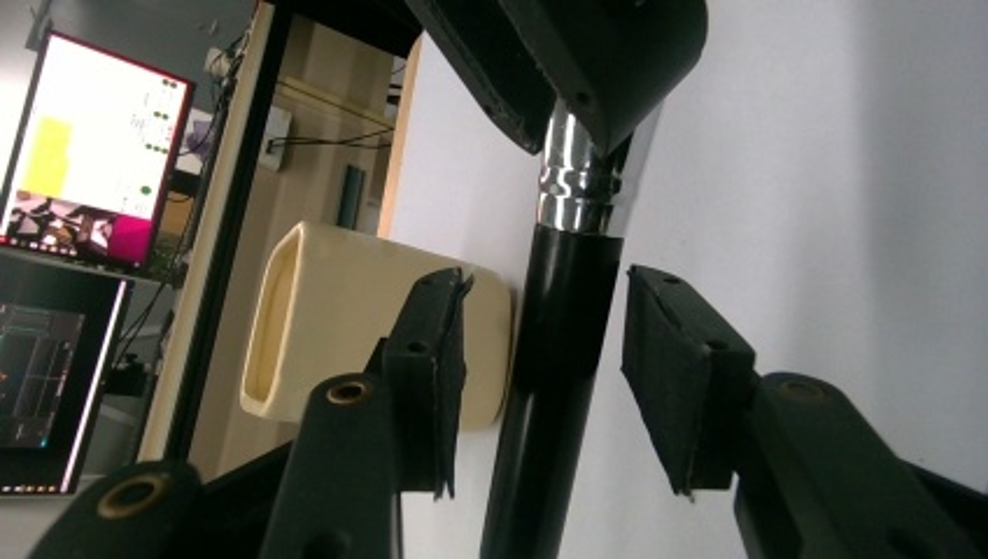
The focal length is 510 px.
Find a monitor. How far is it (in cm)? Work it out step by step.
Location: (96, 143)
Opposite edges: (67, 256), (121, 56)
Span in the image = sqrt((121 - 67)**2 + (256 - 56)**2) = 207 px
Actual span ~ 58.9 cm
Distance = focal length * actual span / span in the image = 510 * 58.9 / 207 = 145.1 cm
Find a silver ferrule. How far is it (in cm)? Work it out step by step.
Location: (586, 203)
Opposite edges: (543, 165), (620, 174)
Span in the image = sqrt((620 - 543)**2 + (174 - 165)**2) = 78 px
Actual span ~ 1.3 cm
Distance = focal length * actual span / span in the image = 510 * 1.3 / 78 = 8.5 cm
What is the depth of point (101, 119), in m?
1.419
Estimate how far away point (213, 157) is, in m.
1.452
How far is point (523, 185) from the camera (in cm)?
28.7
